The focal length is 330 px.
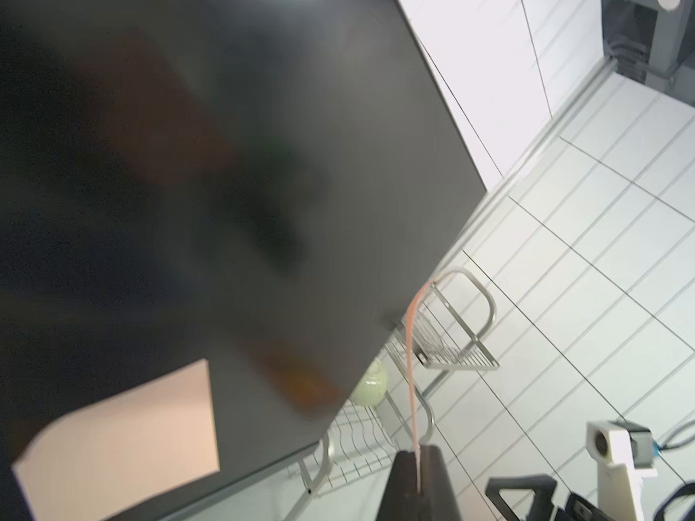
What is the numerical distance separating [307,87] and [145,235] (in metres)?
0.086

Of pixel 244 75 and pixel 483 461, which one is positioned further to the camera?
pixel 483 461

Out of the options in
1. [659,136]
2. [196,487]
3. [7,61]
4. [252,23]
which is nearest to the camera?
[7,61]

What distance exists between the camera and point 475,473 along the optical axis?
0.681m

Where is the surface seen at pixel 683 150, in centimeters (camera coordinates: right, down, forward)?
(62.5, -19.4, 53.0)

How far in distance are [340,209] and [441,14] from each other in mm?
366

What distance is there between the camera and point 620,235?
57.5 cm

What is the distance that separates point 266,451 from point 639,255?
69.2 cm

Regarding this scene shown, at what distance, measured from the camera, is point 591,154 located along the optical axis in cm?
63.8

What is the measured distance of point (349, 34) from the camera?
0.484ft

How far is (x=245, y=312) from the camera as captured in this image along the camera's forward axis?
0.200 m

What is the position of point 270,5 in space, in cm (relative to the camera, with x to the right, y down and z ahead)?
(-2.5, -8.3, 12.4)

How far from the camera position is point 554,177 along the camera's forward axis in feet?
2.233

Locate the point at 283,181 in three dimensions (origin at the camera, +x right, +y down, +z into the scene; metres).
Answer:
(-0.029, -0.035, 0.167)

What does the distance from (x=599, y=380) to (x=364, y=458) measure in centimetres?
49.5

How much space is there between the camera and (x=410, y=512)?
0.067 metres

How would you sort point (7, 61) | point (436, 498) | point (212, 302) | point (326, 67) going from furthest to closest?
point (212, 302), point (326, 67), point (7, 61), point (436, 498)

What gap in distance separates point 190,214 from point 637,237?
0.742m

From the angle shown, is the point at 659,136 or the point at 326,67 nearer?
the point at 326,67

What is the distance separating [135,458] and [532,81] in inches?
28.34

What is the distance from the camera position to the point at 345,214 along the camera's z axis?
209 mm

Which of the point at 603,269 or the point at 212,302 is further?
the point at 603,269

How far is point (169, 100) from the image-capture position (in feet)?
0.399
